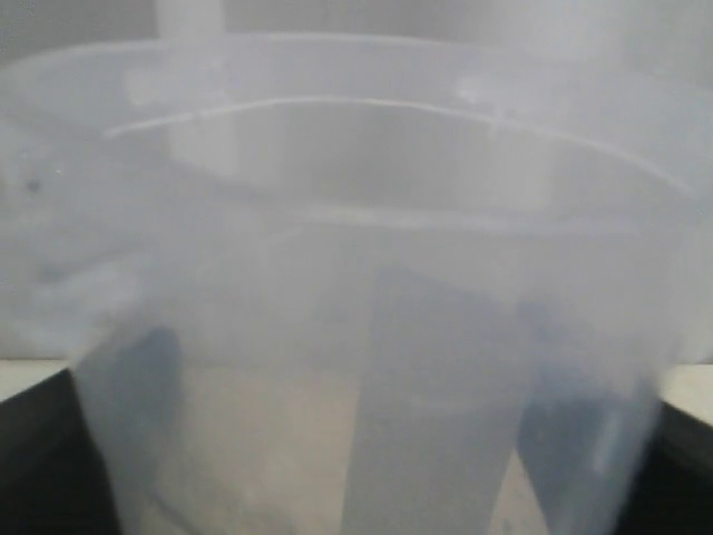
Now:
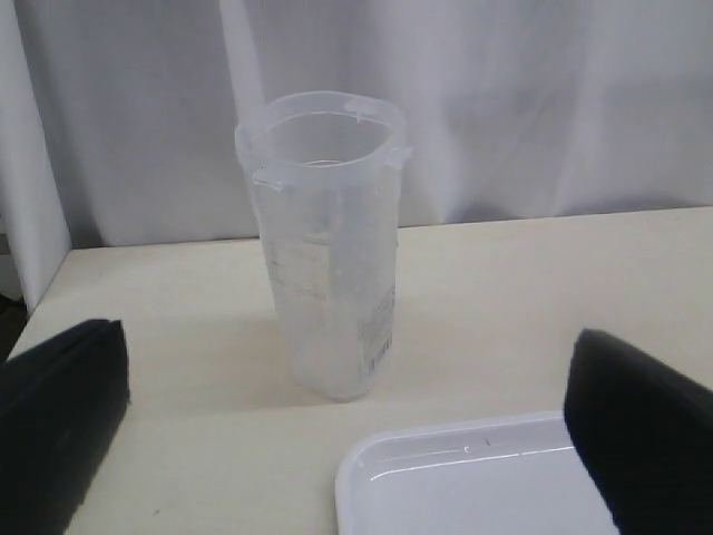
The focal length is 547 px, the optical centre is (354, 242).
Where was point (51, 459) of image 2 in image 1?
on the gripper
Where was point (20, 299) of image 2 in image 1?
out of view
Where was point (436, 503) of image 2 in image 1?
out of view
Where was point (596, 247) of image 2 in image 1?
out of view
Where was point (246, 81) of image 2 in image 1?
[190, 55]
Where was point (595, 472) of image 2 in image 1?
on the gripper
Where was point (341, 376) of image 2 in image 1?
out of view
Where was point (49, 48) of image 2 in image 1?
out of view
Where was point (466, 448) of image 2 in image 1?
out of view
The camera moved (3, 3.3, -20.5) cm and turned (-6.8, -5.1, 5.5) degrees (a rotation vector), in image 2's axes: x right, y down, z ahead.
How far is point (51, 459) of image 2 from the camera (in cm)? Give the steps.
Match in image 1: it moves with the camera, so can't triangulate
Estimated depth ≈ 9.3 cm
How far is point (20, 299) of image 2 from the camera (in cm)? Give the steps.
Match in image 1: out of view, so can't triangulate
Estimated depth ≈ 42.4 cm
